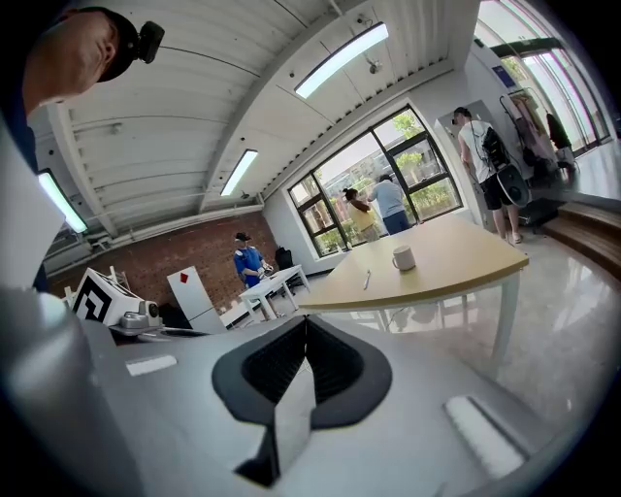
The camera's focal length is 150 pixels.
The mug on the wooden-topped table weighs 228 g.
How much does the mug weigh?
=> 228 g
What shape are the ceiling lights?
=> They are long, narrow rectangles.
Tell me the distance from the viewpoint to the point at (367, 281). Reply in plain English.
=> Around 66 cm.
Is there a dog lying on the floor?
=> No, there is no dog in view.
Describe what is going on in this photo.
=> This is a wide, fisheye view of a bright indoor room with large windows, a brick wall and a shiny floor. A wooden-topped table stands in front of the gripper, and several people are standing around the room. One person wearing a cap with a small device on it leans in close at the upper left.
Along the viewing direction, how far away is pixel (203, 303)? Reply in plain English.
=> 205 cm or so.
